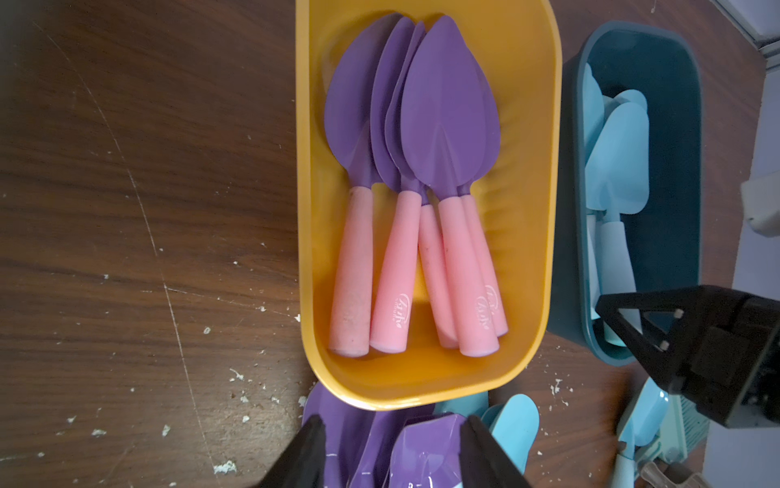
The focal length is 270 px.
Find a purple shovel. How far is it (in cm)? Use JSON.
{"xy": [347, 102], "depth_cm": 18.0}
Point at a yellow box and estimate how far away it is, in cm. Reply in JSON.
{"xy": [510, 29], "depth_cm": 19.3}
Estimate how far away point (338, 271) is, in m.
0.176
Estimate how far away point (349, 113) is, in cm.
18.2
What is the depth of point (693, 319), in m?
0.166
